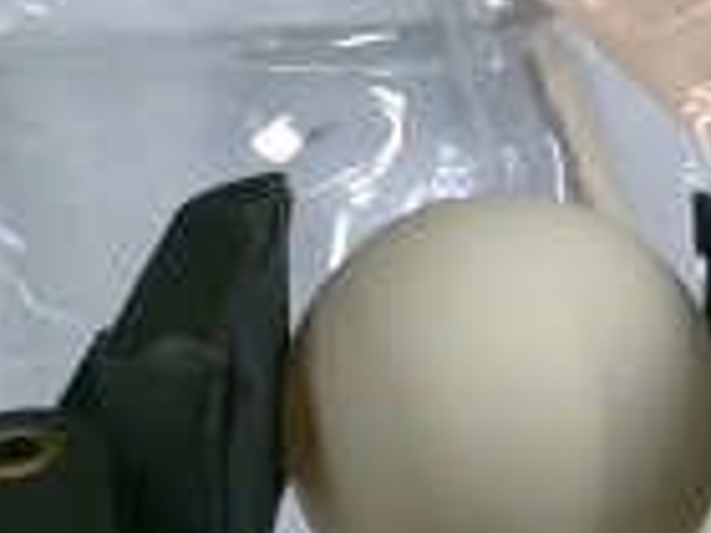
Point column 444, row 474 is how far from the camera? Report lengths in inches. Around 3.2in.
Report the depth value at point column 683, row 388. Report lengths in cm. Roughly 8.7cm.
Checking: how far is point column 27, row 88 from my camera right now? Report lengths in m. That's 0.323m.
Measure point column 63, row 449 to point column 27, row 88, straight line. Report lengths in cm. Best guess: 27.2cm.
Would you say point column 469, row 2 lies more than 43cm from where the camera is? no
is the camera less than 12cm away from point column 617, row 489 yes
